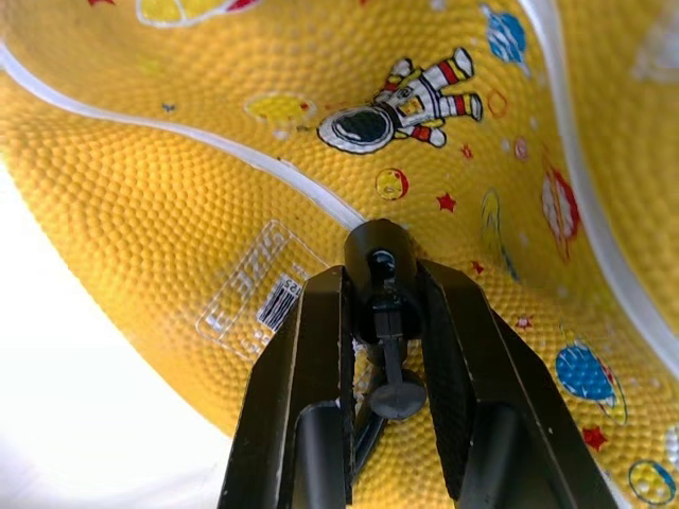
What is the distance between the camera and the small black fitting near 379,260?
approx. 94 mm

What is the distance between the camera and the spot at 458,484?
approx. 68 mm

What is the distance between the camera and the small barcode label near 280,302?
approx. 104 mm

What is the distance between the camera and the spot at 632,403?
approx. 81 mm

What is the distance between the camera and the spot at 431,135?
approx. 88 mm

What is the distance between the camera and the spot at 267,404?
approx. 61 mm

